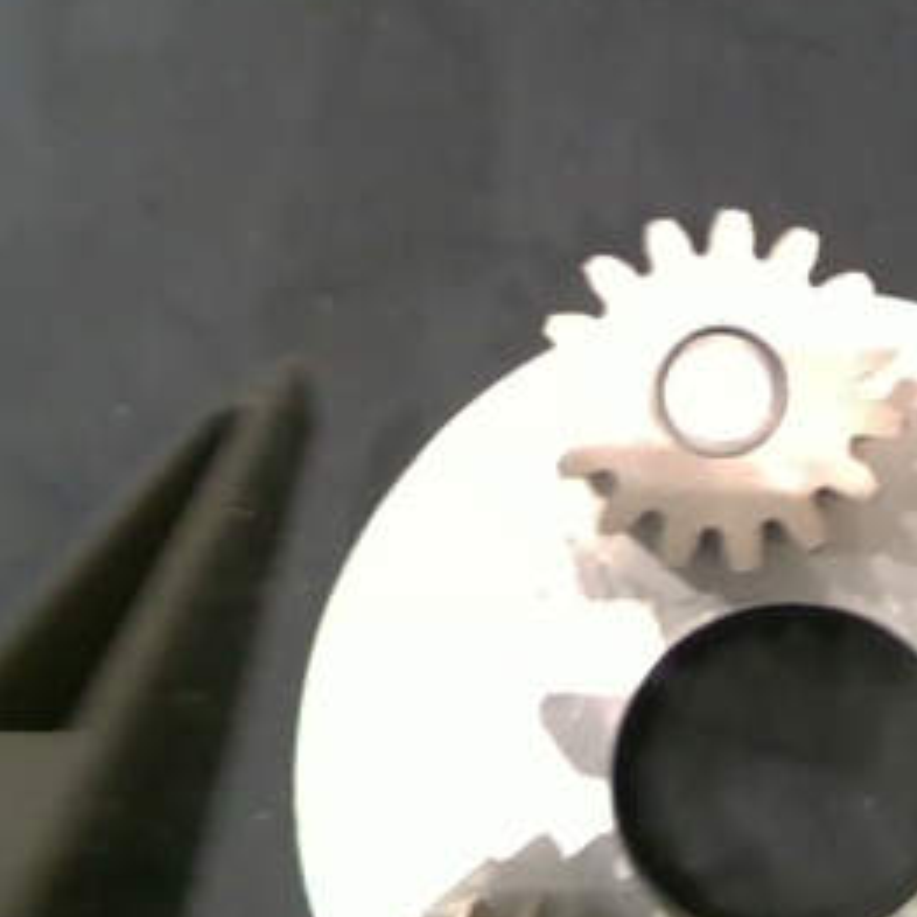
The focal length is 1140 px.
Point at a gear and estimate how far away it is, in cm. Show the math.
Pixel: (719, 369)
Opposite edges: (710, 237), (743, 568)
Size in the image = √((743 - 710)² + (568 - 237)²) = 333 px
Real size ≈ 4.4 cm
Depth = focal length × real size / size in the image = 1140 × 4.4 / 333 = 15.1 cm
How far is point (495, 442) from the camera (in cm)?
15.2
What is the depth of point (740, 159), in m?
0.167
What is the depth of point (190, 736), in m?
0.089
